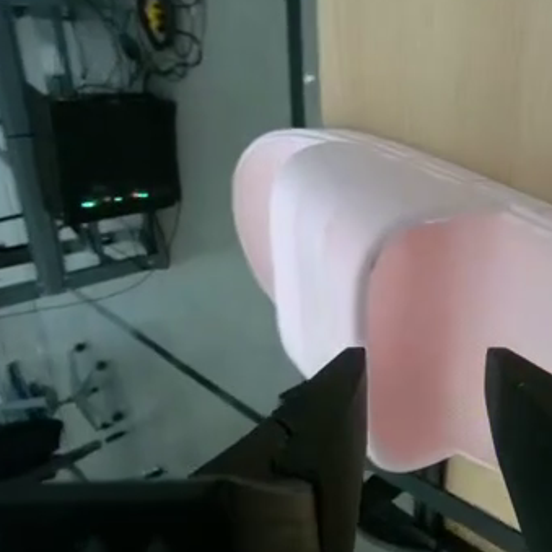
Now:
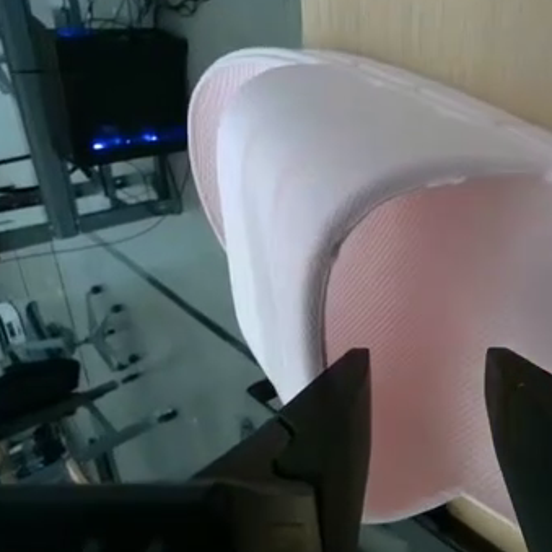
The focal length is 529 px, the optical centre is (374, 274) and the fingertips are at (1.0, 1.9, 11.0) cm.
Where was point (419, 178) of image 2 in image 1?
[420, 217]
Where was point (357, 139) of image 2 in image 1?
[375, 195]
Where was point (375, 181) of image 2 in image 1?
[391, 223]
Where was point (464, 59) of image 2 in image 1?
[444, 136]
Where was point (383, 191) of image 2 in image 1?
[398, 227]
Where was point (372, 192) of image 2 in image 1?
[389, 231]
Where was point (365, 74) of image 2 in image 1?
[378, 149]
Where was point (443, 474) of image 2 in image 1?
[442, 438]
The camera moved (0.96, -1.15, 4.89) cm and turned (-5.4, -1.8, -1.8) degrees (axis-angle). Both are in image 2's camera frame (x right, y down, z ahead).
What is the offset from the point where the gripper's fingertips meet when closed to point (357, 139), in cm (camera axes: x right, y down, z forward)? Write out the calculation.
In image 1: (375, 195)
Lens distortion: small
With the camera's turn undone = (375, 195) rotated by (5.4, 1.8, 1.8) degrees = (395, 143)
Shift in x = 395 - 357 = 38 px
Pixels from centre = 395 - 374 = 21 px
Depth = (focal length × move right - pixels from centre × move ahead) / shift = (529 × 0.96 - 21 × 4.89) / 38 = (507.84 - 102.69) / 38 = 405.15 / 38 = 10.7 cm
Right of the camera = (x - centre x) × depth / focal length = (357 - 374) × 10.7 / 529 = -0.3 cm
Down from the camera = (y - centre y) × depth / focal length = (139 - 274) × 10.7 / 529 = -2.7 cm
From the fingertips = (right, down, depth) - fingertips = (-0.3, -2.7, 10.7) - (1.0, 1.9, 11.0) = (-1.3, -4.6, -0.3) cm
Between the fingers? no
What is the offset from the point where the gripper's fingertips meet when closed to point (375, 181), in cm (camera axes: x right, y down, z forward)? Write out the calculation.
In image 1: (391, 223)
Lens distortion: small
With the camera's turn undone = (391, 223) rotated by (5.4, 1.8, 1.8) degrees = (410, 173)
Shift in x = 410 - 375 = 35 px
Pixels from centre = 410 - 374 = 36 px
Depth = (focal length × move right - pixels from centre × move ahead) / shift = (529 × 0.96 - 36 × 4.89) / 35 = (507.84 - 176.04) / 35 = 331.8 / 35 = 9.5 cm
Right of the camera = (x - centre x) × depth / focal length = (375 - 374) × 9.5 / 529 = 0.0 cm
Down from the camera = (y - centre y) × depth / focal length = (181 - 274) × 9.5 / 529 = -1.7 cm
From the fingertips = (right, down, depth) - fingertips = (0.0, -1.7, 9.5) - (1.0, 1.9, 11.0) = (-1.0, -3.6, -1.5) cm
Between the fingers? no
